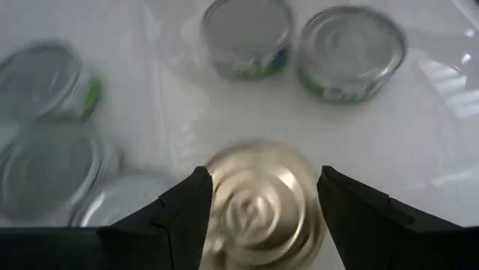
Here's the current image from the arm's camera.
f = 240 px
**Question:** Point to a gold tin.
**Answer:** column 262, row 202

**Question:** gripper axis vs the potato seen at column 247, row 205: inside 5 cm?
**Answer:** I don't see the potato anywhere in the frame.

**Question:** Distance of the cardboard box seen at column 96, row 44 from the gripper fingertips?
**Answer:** The camera can't see the cardboard box from here.

